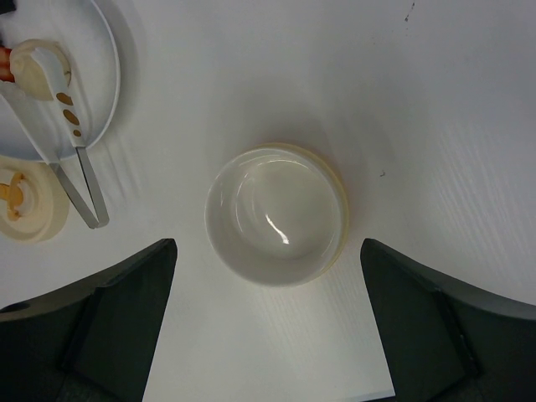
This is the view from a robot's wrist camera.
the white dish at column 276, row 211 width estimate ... 113 mm.
